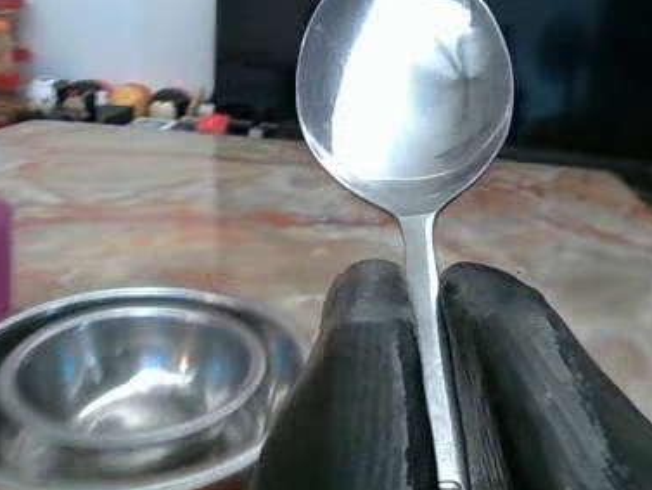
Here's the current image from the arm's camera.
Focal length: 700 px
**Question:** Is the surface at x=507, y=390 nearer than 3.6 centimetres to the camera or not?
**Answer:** No.

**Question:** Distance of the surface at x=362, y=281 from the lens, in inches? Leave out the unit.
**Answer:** 4

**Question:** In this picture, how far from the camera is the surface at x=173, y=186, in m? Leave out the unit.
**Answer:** 0.75

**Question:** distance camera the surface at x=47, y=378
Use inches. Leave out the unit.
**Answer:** 13

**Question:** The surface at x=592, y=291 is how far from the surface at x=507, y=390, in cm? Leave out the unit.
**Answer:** 51

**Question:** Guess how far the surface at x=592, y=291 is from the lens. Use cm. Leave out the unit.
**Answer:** 54

